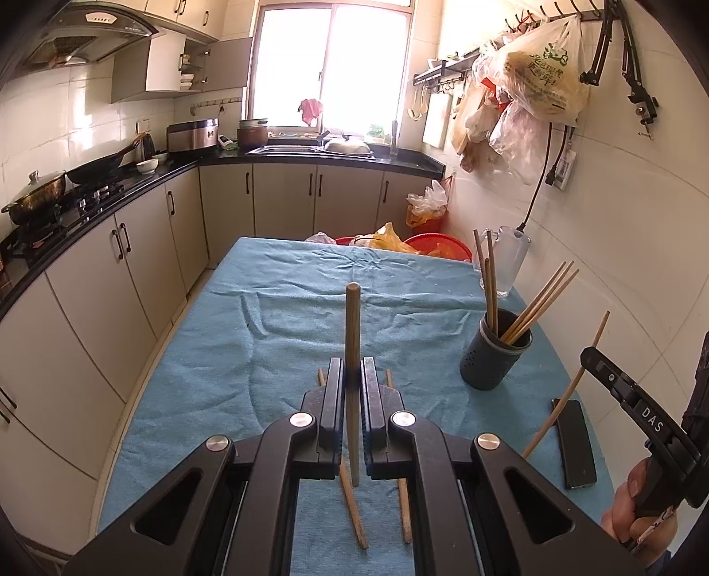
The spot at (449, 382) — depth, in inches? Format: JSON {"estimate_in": 15}
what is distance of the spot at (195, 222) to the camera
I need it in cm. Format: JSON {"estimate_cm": 141}
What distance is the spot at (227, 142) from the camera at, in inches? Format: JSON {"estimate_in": 62}
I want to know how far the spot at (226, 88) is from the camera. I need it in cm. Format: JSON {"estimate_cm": 140}
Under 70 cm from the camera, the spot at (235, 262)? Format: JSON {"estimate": true}
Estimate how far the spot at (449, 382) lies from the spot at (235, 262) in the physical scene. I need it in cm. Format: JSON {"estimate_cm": 47}
